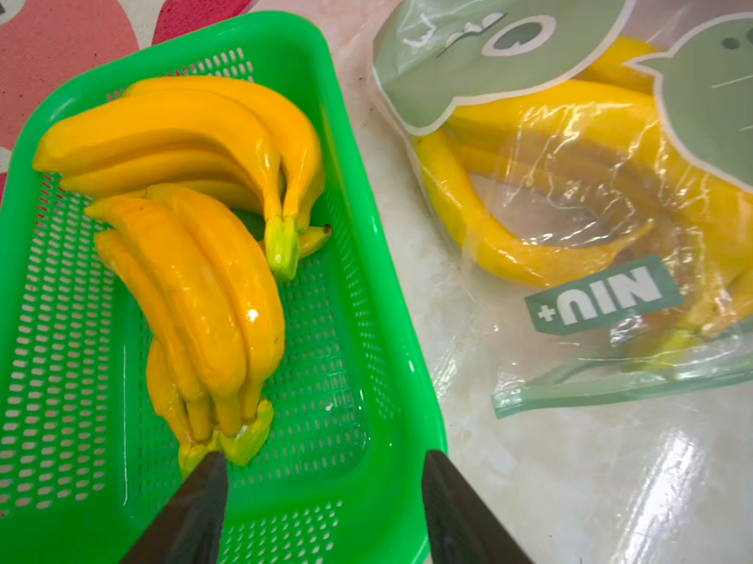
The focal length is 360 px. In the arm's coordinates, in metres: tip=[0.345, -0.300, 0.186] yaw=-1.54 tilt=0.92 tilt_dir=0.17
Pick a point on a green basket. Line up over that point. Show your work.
Green basket: at (404, 338)
Spot straight below the gripper: (375, 453)
Gap right in the image ≈ 0.024 m
Gap up in the image ≈ 0.049 m
Image right, in the arm's axes = (cos(yaw), sin(yaw)) = (cos(-1.54), sin(-1.54)) = (0.031, -1.000)
Image up, in the arm's axes = (-sin(yaw), cos(yaw)) = (1.000, 0.031)
Move = gap right * image right + gap up * image up = 0.024 * (0.031, -1.000) + 0.049 * (1.000, 0.031) = (0.050, -0.022) m
Goal = tip + move = (0.345, -0.300) + (0.050, -0.022) = (0.395, -0.322) m
Length of the move = sqrt(0.050^2 + (-0.022)^2) = 0.055 m
Already lined up (within 0.02 m)? 0.055 >= 0.02, so no
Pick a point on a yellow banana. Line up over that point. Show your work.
Yellow banana: at (516, 260)
Spot straight below the gripper: (375, 453)
Gap right in the image ≈ 0.101 m
Gap up in the image ≈ 0.108 m
Image right, in the arm's axes = (cos(yaw), sin(yaw)) = (cos(-1.54), sin(-1.54)) = (0.031, -1.000)
Image up, in the arm's axes = (-sin(yaw), cos(yaw)) = (1.000, 0.031)
Move = gap right * image right + gap up * image up = 0.101 * (0.031, -1.000) + 0.108 * (1.000, 0.031) = (0.111, -0.098) m
Goal = tip + move = (0.345, -0.300) + (0.111, -0.098) = (0.456, -0.398) m
Length of the move = sqrt(0.111^2 + (-0.098)^2) = 0.148 m
Already lined up (within 0.02 m)? 0.148 >= 0.02, so no
